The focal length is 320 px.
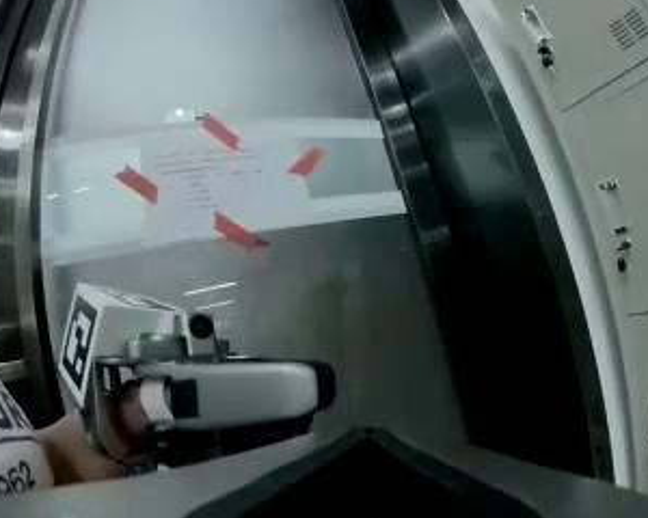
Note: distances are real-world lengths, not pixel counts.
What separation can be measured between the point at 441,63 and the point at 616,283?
0.61m

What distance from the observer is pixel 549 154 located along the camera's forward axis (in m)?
0.60

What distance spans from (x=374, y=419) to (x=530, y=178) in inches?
21.33

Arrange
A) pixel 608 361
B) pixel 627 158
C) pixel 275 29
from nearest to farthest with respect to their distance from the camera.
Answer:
pixel 627 158 → pixel 608 361 → pixel 275 29

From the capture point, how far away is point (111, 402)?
0.571 ft

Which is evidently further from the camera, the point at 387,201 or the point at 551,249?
the point at 387,201

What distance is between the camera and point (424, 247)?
2.235 feet

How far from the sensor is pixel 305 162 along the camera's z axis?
654 mm

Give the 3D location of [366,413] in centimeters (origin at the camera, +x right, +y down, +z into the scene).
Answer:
(7.1, 28.5, 56.2)

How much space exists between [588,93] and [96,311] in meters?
0.82

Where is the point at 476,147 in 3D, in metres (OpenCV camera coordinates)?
(0.303, -0.231, 0.597)

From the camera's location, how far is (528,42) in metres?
0.59

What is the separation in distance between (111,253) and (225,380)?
472mm

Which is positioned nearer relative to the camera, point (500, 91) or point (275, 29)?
point (500, 91)

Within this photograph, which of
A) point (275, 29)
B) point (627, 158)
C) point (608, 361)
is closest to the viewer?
point (627, 158)

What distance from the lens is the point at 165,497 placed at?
6.0 cm

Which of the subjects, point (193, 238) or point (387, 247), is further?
point (387, 247)

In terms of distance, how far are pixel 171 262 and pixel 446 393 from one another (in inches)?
22.90

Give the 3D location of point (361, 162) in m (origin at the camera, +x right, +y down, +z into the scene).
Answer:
(0.079, -0.211, 0.696)

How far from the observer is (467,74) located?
57.8 centimetres

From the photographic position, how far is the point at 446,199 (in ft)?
2.33

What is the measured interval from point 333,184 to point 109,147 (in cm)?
43.1

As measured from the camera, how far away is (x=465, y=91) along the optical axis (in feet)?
1.95
